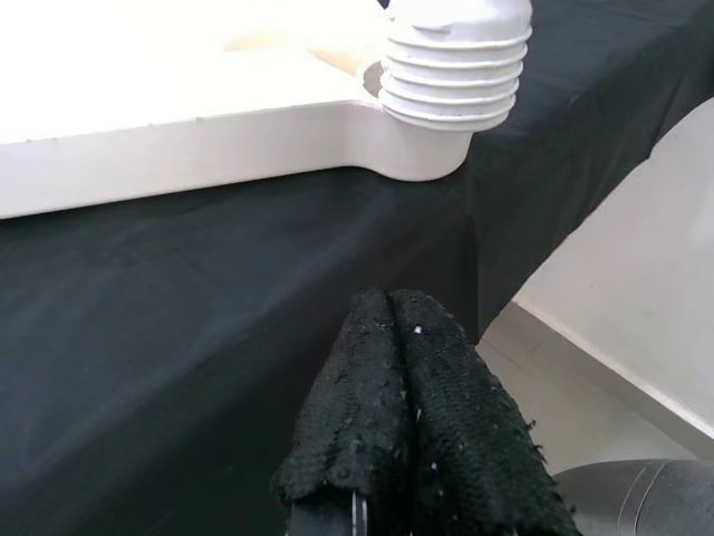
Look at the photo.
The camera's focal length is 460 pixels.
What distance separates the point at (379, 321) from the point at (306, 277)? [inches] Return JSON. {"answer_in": 4.8}
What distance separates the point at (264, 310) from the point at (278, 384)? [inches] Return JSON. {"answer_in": 1.3}
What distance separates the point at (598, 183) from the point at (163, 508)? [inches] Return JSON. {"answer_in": 13.8}
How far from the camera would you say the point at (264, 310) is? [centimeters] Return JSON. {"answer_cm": 19.1}
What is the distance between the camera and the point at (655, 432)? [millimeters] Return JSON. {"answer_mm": 896}
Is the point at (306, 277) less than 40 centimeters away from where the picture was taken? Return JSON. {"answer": true}
